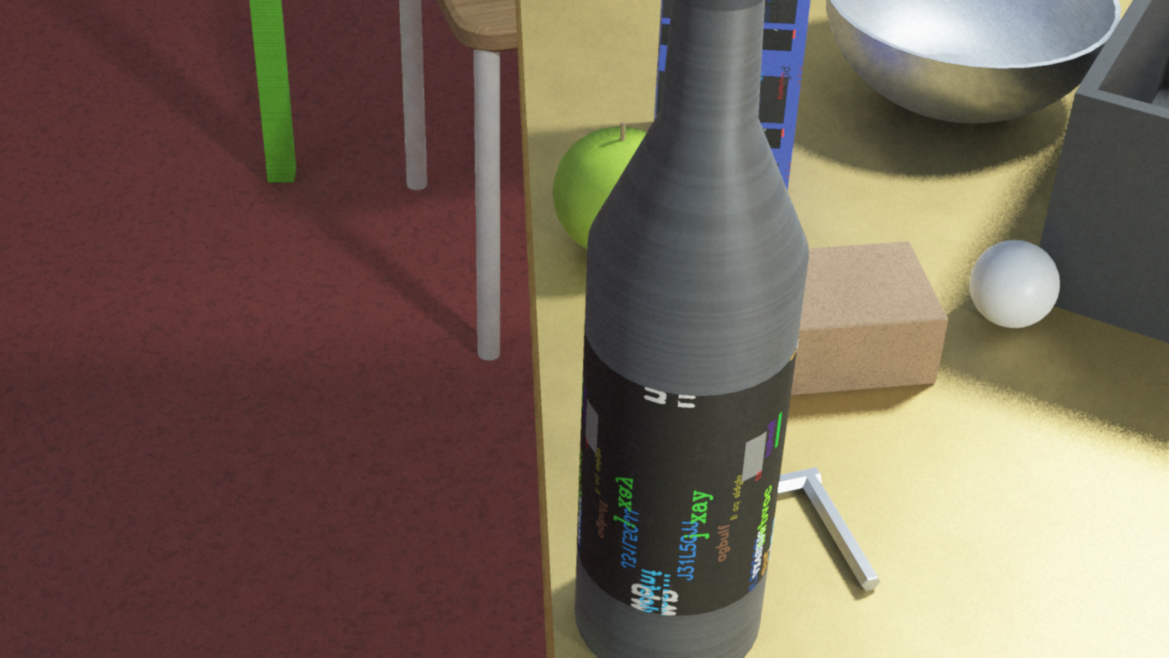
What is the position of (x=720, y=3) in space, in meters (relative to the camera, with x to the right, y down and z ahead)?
(0.041, -0.098, 0.539)

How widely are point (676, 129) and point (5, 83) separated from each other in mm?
2289

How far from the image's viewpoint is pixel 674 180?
22.63 inches

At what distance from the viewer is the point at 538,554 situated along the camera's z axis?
6.362 feet

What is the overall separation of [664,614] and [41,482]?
147.6 centimetres

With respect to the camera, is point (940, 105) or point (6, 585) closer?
point (940, 105)

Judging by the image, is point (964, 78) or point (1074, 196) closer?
point (1074, 196)

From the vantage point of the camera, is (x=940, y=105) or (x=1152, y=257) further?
(x=940, y=105)

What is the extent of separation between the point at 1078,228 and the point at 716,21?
38.0 cm

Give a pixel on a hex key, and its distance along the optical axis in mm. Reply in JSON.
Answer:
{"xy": [832, 522], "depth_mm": 763}

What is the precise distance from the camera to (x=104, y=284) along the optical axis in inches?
90.07

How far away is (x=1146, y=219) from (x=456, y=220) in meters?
1.64

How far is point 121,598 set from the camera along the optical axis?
6.148ft

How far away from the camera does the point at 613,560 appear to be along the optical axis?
670mm

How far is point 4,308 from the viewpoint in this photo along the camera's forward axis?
2244 mm

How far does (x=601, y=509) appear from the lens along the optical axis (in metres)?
0.66

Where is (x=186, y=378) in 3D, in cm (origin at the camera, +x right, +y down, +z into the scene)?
(-47.8, 6.0, 214.9)

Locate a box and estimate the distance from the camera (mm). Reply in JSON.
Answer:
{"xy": [867, 321], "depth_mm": 818}

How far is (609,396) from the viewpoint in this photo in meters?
0.62
